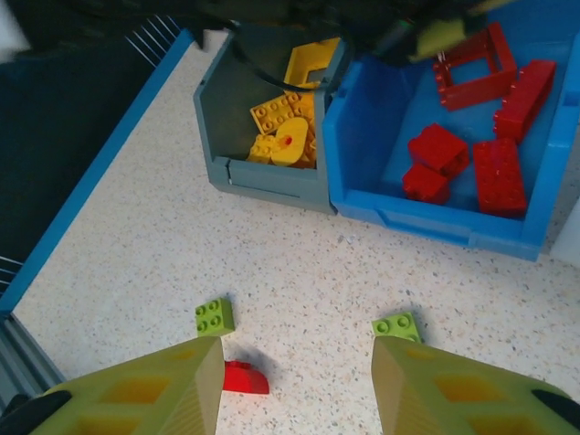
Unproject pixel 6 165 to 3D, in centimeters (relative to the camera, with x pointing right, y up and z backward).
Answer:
(-43.8, 8.0, -54.9)

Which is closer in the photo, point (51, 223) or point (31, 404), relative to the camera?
point (31, 404)

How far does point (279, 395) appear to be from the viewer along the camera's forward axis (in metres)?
0.306

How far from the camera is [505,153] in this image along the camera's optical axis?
0.286 m

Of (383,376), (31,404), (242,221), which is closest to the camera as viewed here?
(31,404)

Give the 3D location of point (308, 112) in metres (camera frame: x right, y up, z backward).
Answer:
(0.020, 0.116, -0.399)

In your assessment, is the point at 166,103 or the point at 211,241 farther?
the point at 166,103

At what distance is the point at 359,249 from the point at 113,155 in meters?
0.481

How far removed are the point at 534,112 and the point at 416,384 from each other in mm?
313

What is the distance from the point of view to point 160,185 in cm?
51.1

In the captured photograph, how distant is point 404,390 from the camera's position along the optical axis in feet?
0.225

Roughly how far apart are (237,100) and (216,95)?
3.3 cm

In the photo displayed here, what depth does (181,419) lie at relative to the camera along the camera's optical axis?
0.061m

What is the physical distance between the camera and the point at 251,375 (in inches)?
11.87

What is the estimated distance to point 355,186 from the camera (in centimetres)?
30.7

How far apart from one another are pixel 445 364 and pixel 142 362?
63 millimetres

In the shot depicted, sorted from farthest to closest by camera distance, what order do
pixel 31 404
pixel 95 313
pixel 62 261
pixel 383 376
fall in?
pixel 62 261
pixel 95 313
pixel 383 376
pixel 31 404

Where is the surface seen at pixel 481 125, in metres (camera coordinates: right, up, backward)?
(0.176, 0.084, -0.326)

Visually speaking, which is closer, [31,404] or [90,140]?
[31,404]

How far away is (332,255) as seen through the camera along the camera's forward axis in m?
0.342

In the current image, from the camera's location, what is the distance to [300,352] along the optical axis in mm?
315

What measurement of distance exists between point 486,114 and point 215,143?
265 mm

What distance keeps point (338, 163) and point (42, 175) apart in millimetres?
547
